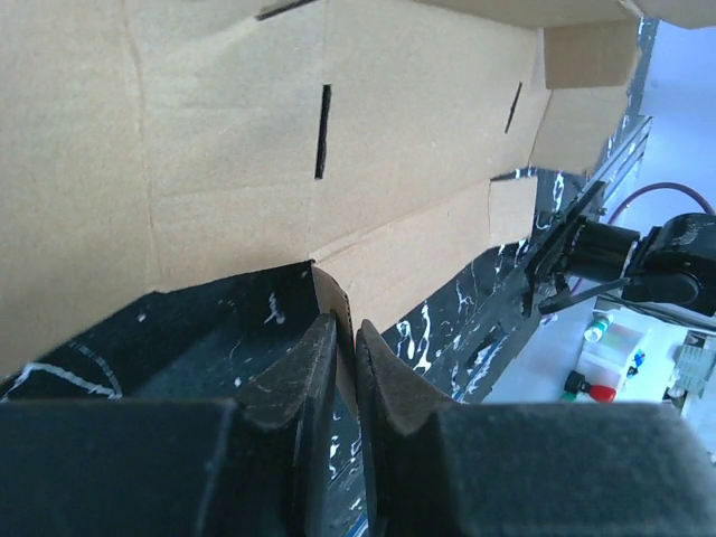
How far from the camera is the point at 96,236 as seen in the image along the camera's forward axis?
0.114m

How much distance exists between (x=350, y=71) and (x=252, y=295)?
3.58 inches

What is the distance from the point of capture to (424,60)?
189mm

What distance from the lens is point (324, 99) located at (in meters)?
0.155

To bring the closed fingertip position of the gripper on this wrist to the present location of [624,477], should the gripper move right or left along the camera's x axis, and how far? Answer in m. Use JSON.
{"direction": "right", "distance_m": 0.021}

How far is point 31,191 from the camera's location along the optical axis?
0.329ft

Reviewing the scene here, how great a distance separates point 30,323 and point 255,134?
82mm

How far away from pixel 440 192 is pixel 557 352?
50.4 centimetres

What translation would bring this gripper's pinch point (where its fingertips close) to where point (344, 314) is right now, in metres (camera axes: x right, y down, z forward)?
(0.000, -0.004, 0.002)

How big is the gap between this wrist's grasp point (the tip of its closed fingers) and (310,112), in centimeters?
7.5

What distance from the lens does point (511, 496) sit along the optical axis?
2.9 cm

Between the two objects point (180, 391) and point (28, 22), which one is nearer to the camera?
point (28, 22)

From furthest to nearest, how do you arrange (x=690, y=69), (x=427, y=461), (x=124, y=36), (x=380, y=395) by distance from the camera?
(x=690, y=69), (x=124, y=36), (x=380, y=395), (x=427, y=461)

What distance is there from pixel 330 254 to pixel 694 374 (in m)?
3.185

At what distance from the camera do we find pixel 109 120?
0.353 ft

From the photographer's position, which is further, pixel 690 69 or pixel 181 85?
pixel 690 69

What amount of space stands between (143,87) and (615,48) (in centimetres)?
24.1

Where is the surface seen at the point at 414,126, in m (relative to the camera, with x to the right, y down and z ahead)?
(0.029, -0.066, 0.199)

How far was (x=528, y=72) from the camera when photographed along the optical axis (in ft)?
0.868

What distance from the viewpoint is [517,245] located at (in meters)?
0.370

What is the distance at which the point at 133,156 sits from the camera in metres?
0.114

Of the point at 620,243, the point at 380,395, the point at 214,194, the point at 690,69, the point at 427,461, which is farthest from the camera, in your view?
the point at 690,69

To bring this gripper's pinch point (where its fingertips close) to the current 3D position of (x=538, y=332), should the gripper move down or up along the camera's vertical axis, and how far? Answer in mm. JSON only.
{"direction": "down", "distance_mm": 54}

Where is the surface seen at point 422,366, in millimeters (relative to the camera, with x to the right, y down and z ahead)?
(49, 65, 299)

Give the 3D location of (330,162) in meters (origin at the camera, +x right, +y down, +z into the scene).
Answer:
(-0.007, -0.042, 0.168)

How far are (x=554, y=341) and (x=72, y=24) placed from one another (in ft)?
2.077

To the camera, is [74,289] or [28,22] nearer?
[28,22]
